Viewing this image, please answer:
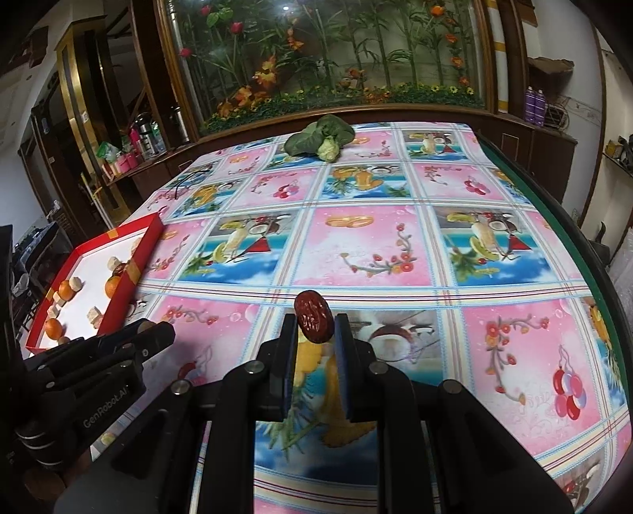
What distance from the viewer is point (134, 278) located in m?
0.252

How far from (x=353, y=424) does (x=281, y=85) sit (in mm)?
1436

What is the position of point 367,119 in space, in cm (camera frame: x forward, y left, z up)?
(105.6, -27.1, 70.8)

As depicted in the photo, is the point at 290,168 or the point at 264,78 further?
the point at 264,78

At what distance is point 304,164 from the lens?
17.20 inches

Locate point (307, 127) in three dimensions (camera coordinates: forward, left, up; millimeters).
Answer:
(445, 12, 271)

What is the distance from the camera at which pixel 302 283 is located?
21.2 cm

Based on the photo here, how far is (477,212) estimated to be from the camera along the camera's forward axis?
0.241m

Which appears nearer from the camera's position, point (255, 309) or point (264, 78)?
point (255, 309)

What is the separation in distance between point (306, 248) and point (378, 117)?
1.110 metres

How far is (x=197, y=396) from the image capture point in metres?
0.061

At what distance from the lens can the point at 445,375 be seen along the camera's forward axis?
127mm

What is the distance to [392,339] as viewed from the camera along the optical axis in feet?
0.512

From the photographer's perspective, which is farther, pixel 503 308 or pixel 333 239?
pixel 333 239

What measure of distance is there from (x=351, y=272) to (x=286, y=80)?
1305 millimetres

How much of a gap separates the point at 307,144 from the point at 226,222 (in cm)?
22.6

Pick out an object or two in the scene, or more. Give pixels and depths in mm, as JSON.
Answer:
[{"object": "date", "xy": [313, 321], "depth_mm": 108}, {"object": "red tray", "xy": [133, 263], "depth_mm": 256}]

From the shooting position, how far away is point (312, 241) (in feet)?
0.831
